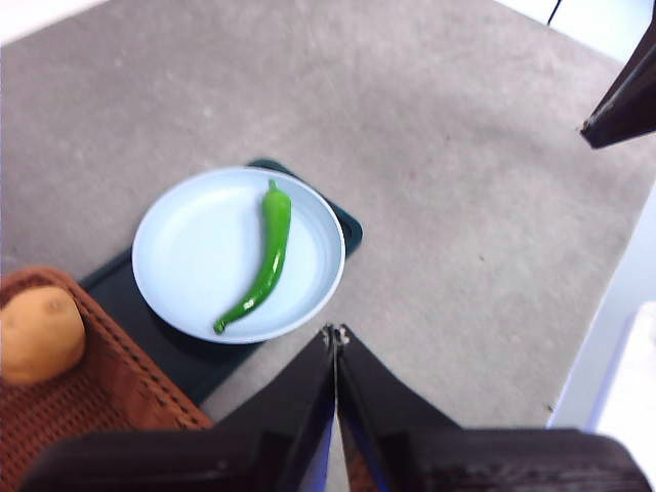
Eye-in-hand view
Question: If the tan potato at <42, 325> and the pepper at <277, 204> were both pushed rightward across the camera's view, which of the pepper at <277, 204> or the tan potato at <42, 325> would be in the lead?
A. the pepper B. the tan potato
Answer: A. the pepper

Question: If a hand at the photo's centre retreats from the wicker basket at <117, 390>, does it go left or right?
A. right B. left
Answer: A. right

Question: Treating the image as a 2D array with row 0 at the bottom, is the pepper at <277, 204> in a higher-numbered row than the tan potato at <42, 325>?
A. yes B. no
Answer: A. yes

